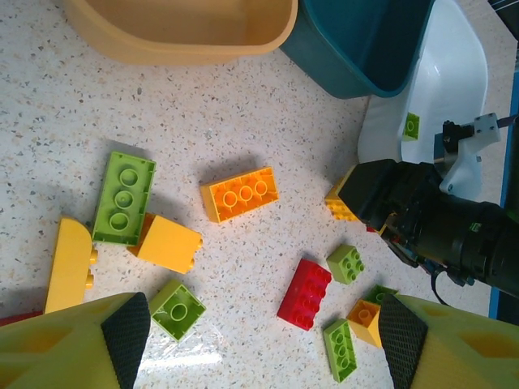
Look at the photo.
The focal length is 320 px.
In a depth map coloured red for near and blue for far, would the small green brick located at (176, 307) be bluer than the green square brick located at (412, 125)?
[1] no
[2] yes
[1]
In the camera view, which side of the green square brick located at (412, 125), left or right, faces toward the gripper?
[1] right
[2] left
[2]
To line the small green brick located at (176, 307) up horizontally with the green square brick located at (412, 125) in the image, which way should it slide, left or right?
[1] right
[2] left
[1]
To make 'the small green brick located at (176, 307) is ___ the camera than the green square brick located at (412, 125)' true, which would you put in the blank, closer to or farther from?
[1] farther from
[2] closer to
[2]
